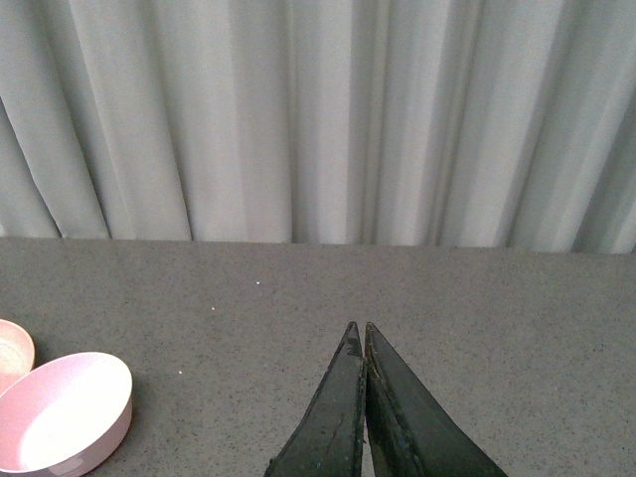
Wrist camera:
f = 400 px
camera to the bowl at [64, 412] distance pls
A: 39.4 cm B: 60.0 cm
A
Is point [116, 284] less than 100 cm away from where the picture was taken?
A: Yes B: No
A
Can you tell me whether point [36, 316] or point [80, 179] is closer to the camera?
A: point [80, 179] B: point [36, 316]
B
